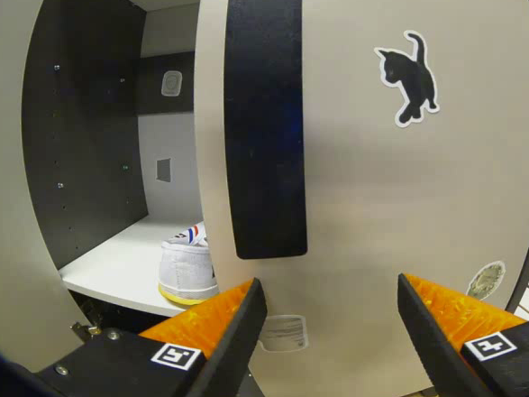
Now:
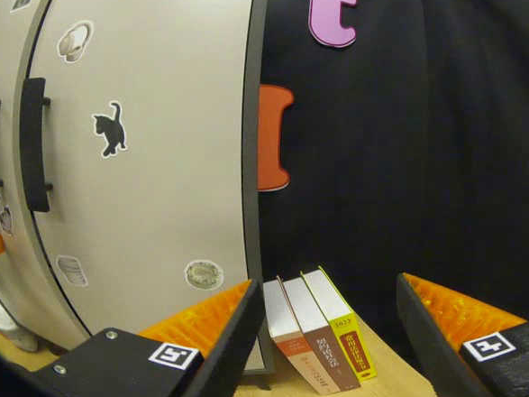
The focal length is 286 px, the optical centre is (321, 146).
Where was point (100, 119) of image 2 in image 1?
[393, 57]
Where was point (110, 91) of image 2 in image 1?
[404, 15]
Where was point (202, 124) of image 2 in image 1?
[519, 81]
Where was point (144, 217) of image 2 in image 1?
[450, 219]
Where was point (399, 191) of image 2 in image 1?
out of view
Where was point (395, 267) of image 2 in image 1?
hidden
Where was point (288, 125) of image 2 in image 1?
hidden
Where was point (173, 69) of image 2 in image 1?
[479, 5]
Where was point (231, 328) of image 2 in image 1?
on the gripper
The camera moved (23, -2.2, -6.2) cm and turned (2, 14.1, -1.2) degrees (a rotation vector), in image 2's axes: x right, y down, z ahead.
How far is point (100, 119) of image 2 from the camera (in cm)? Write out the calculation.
In image 1: (393, 57)
Lens distortion: too large to triangulate
Estimated depth ≈ 22.6 cm
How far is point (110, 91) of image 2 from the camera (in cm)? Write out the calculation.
In image 1: (404, 15)
Lens distortion: too large to triangulate
Estimated depth ≈ 22.8 cm
